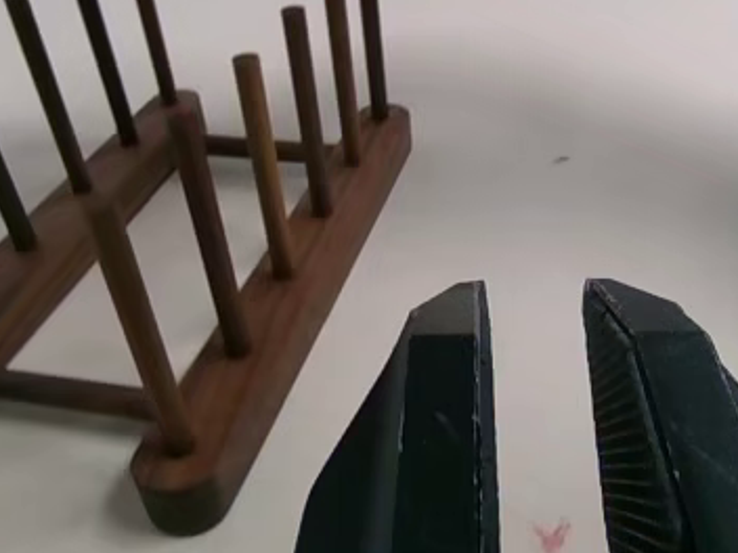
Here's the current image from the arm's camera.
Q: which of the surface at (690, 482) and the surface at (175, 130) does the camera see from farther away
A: The surface at (175, 130).
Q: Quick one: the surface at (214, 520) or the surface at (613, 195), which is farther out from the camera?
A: The surface at (613, 195).
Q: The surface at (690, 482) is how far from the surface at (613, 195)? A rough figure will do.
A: 29 cm.
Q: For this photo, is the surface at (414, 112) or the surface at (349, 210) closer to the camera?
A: The surface at (349, 210).
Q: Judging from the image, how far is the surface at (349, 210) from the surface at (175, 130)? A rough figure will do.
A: 11 cm.
